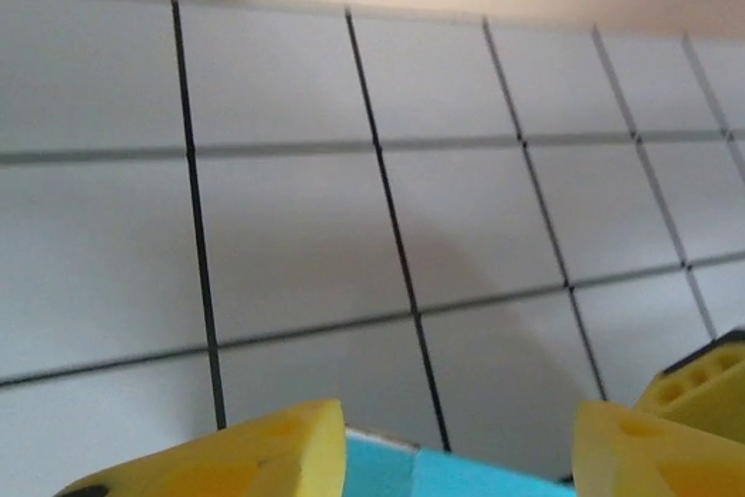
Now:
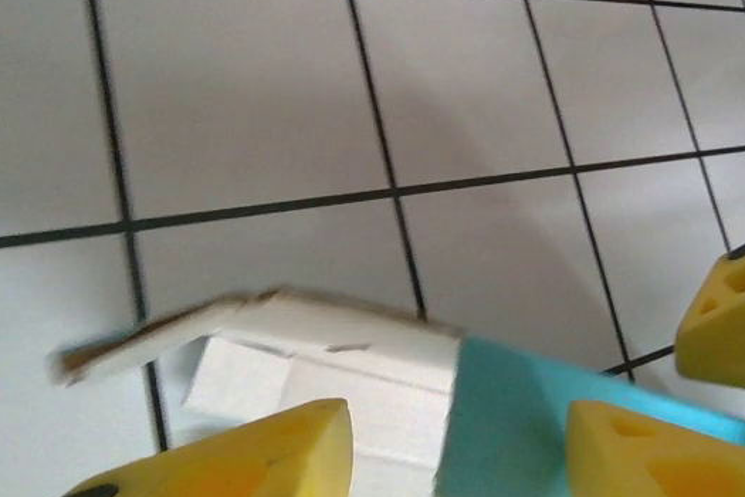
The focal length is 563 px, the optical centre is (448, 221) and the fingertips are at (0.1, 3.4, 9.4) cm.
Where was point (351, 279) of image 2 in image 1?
[380, 387]
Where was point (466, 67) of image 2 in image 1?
[473, 207]
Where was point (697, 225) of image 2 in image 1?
[688, 330]
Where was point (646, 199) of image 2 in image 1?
[638, 309]
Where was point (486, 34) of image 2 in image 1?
[490, 179]
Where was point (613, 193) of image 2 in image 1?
[607, 305]
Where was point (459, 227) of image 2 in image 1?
[469, 341]
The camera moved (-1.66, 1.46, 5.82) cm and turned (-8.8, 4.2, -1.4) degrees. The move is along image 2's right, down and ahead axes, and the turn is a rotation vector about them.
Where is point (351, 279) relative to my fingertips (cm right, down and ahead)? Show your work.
Match in image 1: (380, 387)
Lens distortion: small
Without the rotation = (380, 387) rotated by (8.8, -4.2, 1.4) degrees = (338, 296)
Parallax in y = 296 - 279 = 17 px
Pixels from centre = 296 - 221 = 75 px
Depth = (focal length × move down - pixels from centre × move ahead) / parallax = (563 × 1.46 - 75 × 5.82) / 17 = (821.98 - 436.5) / 17 = 385.48 / 17 = 22.7 cm
Right of the camera = (x - centre x) × depth / focal length = (351 - 448) × 22.7 / 563 = -3.9 cm
Down from the camera = (y - centre y) × depth / focal length = (279 - 221) × 22.7 / 563 = 2.3 cm
From the fingertips = (right, down, depth) - fingertips = (-3.9, 2.3, 22.7) - (0.1, 3.4, 9.4) = (-4.0, -1.1, 13.3) cm
Is that point where the fingertips would close? no
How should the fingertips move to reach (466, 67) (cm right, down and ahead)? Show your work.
Match in image 1: (473, 207)
Lens distortion: small
Without the rotation = (473, 207) rotated by (8.8, -4.2, 1.4) degrees = (433, 120)
Parallax in y = 120 - 67 = 53 px
Pixels from centre = 120 - 221 = -101 px
Depth = (focal length × move down - pixels from centre × move ahead) / parallax = (563 × 1.46 - (-101) × 5.82) / 53 = (821.98 - (-587.82)) / 53 = 1409.8 / 53 = 26.6 cm
Right of the camera = (x - centre x) × depth / focal length = (466 - 448) × 26.6 / 563 = 0.9 cm
Down from the camera = (y - centre y) × depth / focal length = (67 - 221) × 26.6 / 563 = -7.3 cm
From the fingertips = (right, down, depth) - fingertips = (0.9, -7.3, 26.6) - (0.1, 3.4, 9.4) = (0.8, -10.7, 17.2) cm
Is that point where the fingertips would close? no
